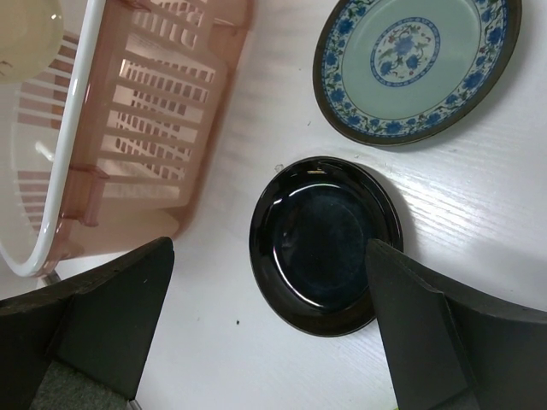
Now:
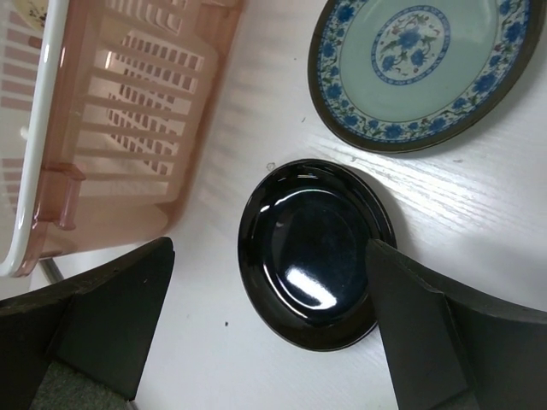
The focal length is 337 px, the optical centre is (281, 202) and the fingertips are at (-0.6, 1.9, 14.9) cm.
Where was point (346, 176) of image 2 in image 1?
[352, 169]
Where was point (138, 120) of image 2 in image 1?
[155, 128]
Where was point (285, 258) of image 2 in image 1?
[294, 250]
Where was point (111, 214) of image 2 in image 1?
[128, 217]
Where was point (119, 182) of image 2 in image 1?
[137, 185]
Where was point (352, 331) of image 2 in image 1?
[361, 315]
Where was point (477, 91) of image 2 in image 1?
[466, 88]
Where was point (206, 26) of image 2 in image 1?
[216, 42]
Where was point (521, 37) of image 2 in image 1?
[502, 39]
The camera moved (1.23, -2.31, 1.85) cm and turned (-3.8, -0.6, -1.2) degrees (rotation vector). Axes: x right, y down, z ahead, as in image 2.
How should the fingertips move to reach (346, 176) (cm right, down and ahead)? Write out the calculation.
Same point in image 1: (352, 169)
Lens distortion: small
Without the rotation = (352, 169) rotated by (3.8, 0.6, 1.2) degrees = (357, 148)
Disparity in y = 148 - 176 = -28 px
Pixels from centre = 148 - 202 = -54 px
Depth = (focal length · move down - pixels from centre · move ahead) / disparity = (337 · (-2.31) - (-54) · 1.85) / (-28) = (-778.47 - (-99.9)) / (-28) = -678.57 / (-28) = 24.2 cm
Right of the camera = (x - centre x) · depth / focal length = (346 - 281) · 24.2 / 337 = 4.7 cm
Down from the camera = (y - centre y) · depth / focal length = (176 - 202) · 24.2 / 337 = -1.9 cm
From the fingertips = (right, down, depth) - fingertips = (4.7, -1.9, 24.2) - (-0.6, 1.9, 14.9) = (5.3, -3.8, 9.3) cm
If I closed now, would that point be between the fingertips? no
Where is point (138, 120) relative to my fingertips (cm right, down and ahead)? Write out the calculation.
Same point in image 1: (155, 128)
Lens distortion: small
Without the rotation = (155, 128) rotated by (3.8, 0.6, 1.2) degrees = (159, 102)
Disparity in x = 159 - 138 = 21 px
Pixels from centre = 159 - 281 = -122 px
Depth = (focal length · move right - pixels from centre · move ahead) / disparity = (337 · 1.23 - (-122) · 1.85) / 21 = (414.51 - (-225.7)) / 21 = 640.21 / 21 = 30.5 cm
Right of the camera = (x - centre x) · depth / focal length = (138 - 281) · 30.5 / 337 = -12.9 cm
Down from the camera = (y - centre y) · depth / focal length = (120 - 202) · 30.5 / 337 = -7.4 cm
From the fingertips = (right, down, depth) - fingertips = (-12.9, -7.4, 30.5) - (-0.6, 1.9, 14.9) = (-12.3, -9.3, 15.6) cm
If I closed now, would that point be between the fingertips? no
